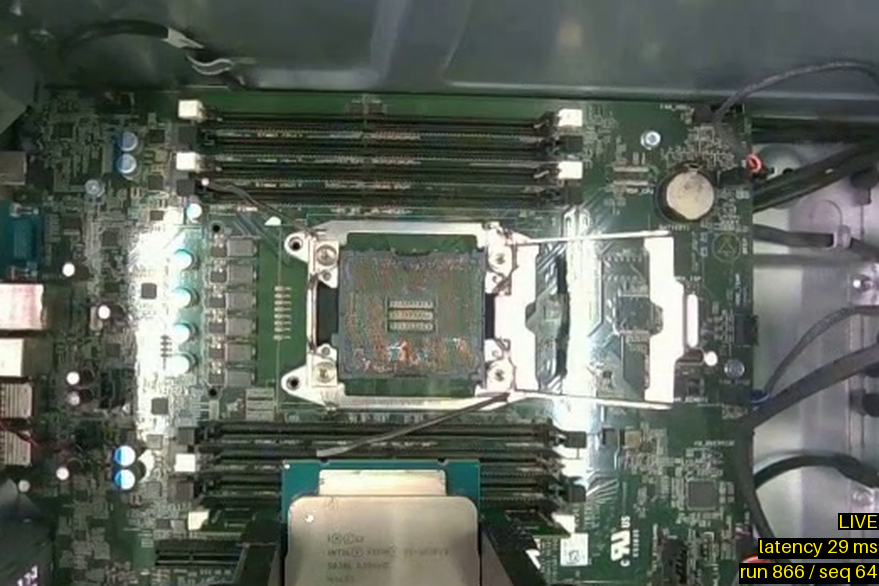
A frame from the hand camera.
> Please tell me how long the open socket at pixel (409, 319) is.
Best guess, 5.6 inches.
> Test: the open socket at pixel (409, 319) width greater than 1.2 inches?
Yep.
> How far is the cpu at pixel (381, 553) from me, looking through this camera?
It's about 5.7 inches away.
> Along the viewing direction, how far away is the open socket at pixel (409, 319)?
10.6 inches or so.
